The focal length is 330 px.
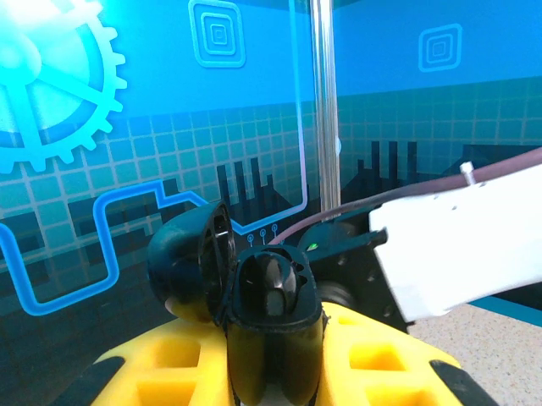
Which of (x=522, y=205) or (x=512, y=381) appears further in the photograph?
(x=512, y=381)

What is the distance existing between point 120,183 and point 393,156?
0.559m

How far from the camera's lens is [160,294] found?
7.2cm

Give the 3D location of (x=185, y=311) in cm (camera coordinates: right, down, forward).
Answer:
(-1.9, 2.4, 7.2)

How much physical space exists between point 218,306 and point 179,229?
0.020 metres

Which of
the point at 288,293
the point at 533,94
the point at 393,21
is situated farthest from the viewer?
the point at 393,21

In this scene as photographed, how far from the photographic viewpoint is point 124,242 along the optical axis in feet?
1.766

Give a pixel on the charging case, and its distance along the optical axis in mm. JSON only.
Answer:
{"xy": [272, 292], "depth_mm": 69}

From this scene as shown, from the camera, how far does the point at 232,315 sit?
0.224 ft

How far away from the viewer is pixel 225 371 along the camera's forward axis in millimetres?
67

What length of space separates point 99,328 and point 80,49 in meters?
0.425

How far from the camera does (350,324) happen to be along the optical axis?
0.262 feet

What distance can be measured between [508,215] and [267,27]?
2.150 ft

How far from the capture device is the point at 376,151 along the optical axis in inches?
29.90

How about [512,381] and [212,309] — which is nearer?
[212,309]

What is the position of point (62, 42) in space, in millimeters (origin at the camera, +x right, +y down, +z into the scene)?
(-285, -219, 446)

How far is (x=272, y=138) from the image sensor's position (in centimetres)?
73.2

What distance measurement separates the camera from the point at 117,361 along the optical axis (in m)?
0.063
